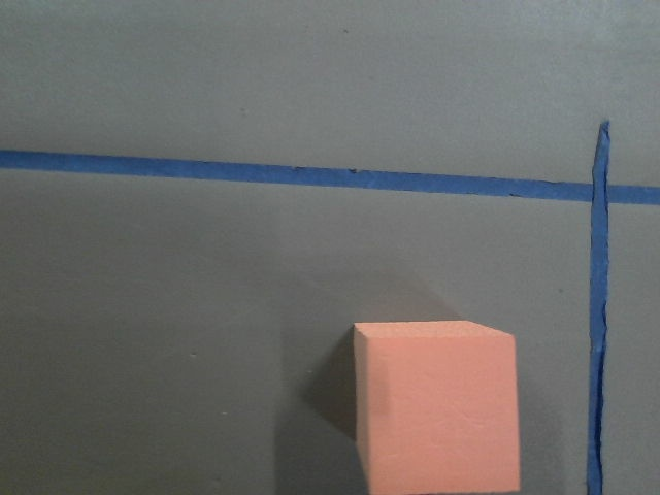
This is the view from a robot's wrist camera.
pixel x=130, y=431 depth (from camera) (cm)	24.3
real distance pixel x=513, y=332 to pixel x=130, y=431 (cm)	20.4
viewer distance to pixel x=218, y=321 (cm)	24.9
